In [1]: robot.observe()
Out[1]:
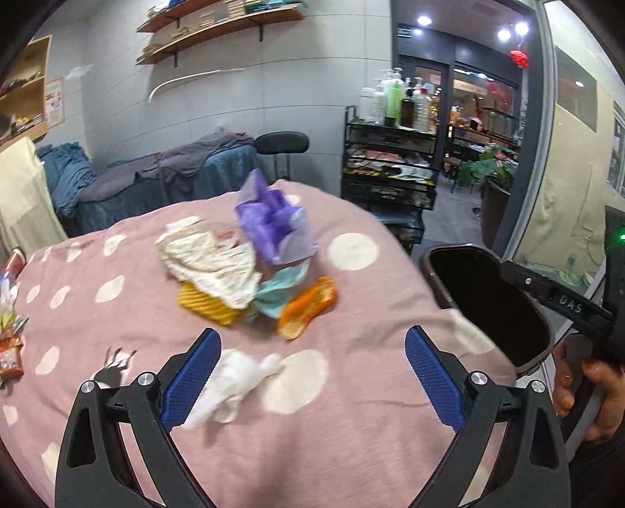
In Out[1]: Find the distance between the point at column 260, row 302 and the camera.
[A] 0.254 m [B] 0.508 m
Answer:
A
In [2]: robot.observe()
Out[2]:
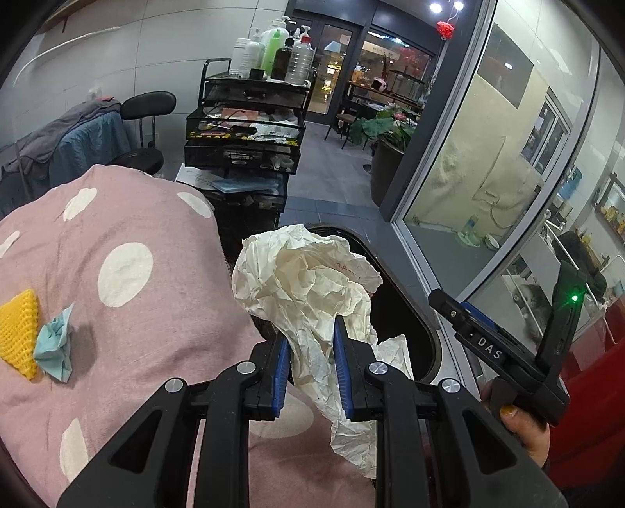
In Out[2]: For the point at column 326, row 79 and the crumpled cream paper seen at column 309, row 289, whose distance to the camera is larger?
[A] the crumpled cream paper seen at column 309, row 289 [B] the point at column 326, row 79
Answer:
B
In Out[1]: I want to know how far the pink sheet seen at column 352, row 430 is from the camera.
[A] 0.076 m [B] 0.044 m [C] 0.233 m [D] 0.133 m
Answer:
D
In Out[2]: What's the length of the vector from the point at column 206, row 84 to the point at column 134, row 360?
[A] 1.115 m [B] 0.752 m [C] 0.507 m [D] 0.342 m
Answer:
B
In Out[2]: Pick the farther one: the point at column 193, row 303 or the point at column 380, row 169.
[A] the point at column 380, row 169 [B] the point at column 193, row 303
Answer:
A
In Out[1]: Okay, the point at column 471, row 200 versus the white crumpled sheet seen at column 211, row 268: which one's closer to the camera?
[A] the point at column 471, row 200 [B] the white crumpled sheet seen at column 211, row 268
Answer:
B
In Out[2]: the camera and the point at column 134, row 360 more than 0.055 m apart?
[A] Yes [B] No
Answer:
A
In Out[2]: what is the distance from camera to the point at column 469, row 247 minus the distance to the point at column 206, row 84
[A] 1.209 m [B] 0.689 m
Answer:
A
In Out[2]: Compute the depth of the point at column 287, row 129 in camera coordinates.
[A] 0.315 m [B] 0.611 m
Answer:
B
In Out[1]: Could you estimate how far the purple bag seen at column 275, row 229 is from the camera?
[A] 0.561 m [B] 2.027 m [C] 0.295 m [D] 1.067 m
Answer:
C
